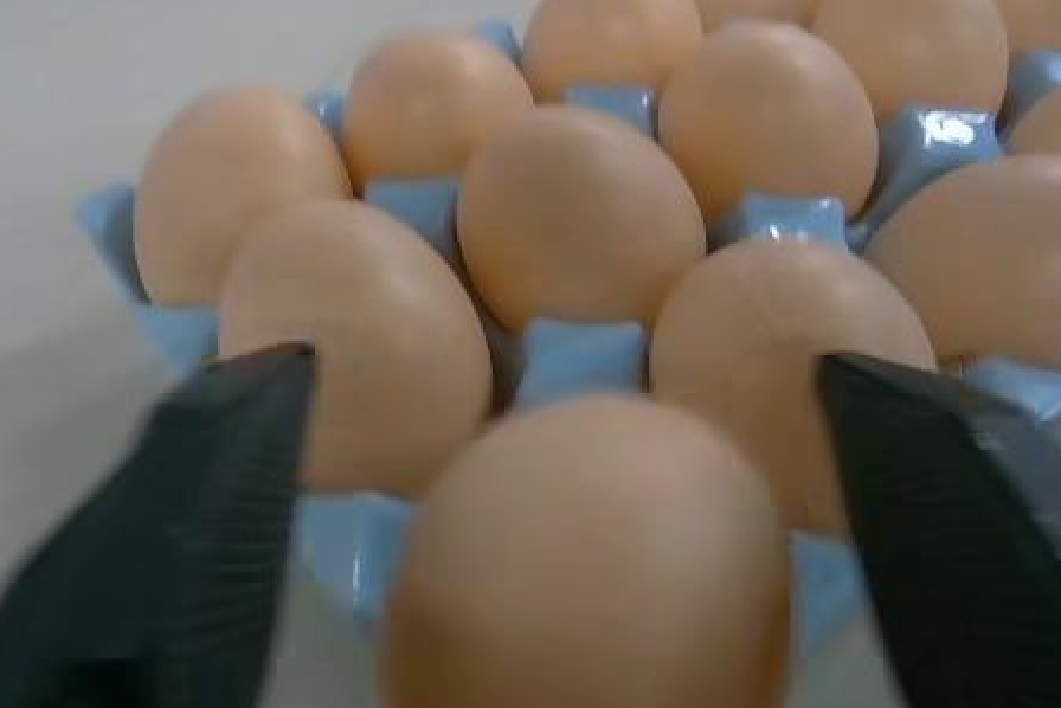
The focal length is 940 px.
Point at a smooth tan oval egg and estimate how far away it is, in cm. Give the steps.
Pixel: (245, 152)
Opposite edges: (135, 255), (315, 116)
Span in the image = √((315 - 135)² + (255 - 116)²) = 227 px
Physical span ≈ 4.0 cm
Distance from the camera = focal length × physical span / span in the image = 940 × 4.0 / 227 = 16.6 cm
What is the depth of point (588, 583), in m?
0.079
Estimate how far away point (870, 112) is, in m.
0.164
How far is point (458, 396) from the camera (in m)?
0.133
